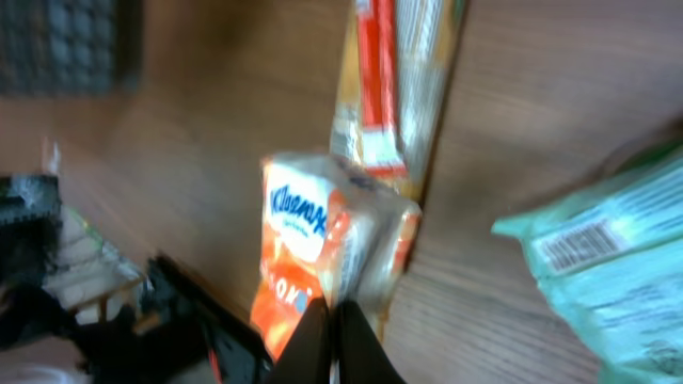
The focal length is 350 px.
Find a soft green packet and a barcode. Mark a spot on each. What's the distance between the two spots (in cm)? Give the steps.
Soft green packet: at (601, 240), depth ≈ 13.3 cm
Barcode: at (572, 249), depth ≈ 14.0 cm
Gap across the image ≈ 0.8 cm
Depth gap = 14.0 − 13.3 = 0.7 cm
Total distance = √(gap across the image² + depth gap²) = √(0.8² + 0.7²) = 1.1 cm
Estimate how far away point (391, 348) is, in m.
0.313
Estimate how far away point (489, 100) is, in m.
0.244
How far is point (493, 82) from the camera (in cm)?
24.2
